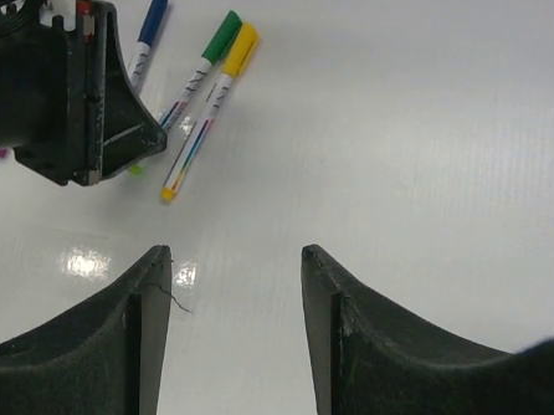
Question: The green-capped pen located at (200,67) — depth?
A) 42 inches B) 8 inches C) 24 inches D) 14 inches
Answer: D

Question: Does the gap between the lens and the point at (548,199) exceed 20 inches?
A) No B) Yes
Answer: A

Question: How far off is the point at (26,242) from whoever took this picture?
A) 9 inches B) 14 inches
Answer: B

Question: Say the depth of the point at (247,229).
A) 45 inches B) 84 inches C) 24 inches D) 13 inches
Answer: D

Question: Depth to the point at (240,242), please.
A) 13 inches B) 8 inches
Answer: A

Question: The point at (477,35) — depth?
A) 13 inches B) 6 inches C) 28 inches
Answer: A

